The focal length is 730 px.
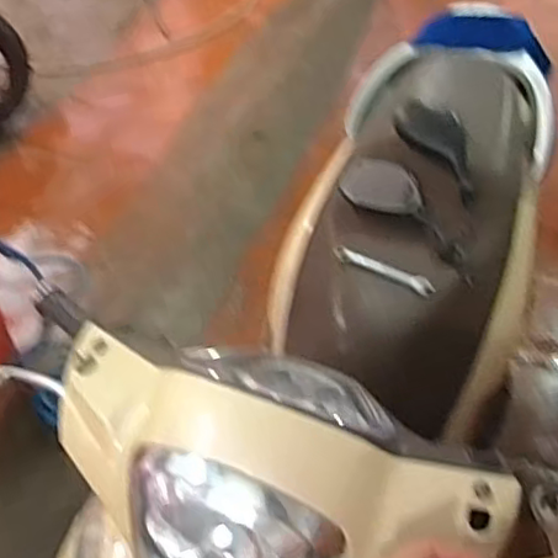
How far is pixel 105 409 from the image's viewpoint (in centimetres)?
66.8

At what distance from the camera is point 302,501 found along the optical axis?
1.952ft

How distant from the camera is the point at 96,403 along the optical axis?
0.672 m

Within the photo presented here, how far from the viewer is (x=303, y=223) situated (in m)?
1.350

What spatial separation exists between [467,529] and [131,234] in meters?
1.745

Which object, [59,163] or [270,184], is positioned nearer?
[270,184]

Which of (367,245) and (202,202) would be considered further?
(202,202)

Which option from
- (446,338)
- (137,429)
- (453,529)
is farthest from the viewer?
(446,338)

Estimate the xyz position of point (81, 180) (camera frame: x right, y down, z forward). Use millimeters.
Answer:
(-751, -376, 2733)

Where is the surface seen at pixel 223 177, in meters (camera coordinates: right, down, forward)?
(-0.174, -0.318, 2.259)

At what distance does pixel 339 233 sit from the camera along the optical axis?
1195 mm

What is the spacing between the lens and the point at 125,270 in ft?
7.117

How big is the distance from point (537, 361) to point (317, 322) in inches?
40.22

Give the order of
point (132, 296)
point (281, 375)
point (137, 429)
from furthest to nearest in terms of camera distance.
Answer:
point (132, 296)
point (281, 375)
point (137, 429)

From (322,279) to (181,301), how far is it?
910 mm

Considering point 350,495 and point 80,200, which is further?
point 80,200

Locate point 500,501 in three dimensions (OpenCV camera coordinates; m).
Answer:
(0.177, 0.177, 0.600)

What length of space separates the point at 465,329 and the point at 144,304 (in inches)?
46.99

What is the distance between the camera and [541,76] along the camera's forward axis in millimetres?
1351

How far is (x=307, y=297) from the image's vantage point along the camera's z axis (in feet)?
3.992

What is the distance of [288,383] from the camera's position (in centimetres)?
73.0

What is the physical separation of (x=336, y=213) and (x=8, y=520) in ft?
3.017

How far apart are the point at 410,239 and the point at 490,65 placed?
1.531ft
